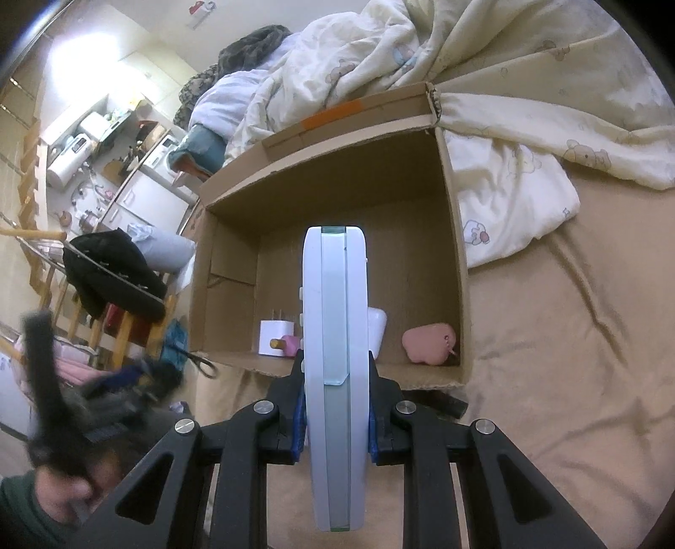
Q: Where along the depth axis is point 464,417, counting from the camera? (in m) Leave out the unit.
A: 0.181
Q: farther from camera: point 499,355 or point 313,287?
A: point 499,355
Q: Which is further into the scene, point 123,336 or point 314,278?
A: point 123,336
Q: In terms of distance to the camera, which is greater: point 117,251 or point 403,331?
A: point 117,251
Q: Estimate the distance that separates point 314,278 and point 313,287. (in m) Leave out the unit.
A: 0.003
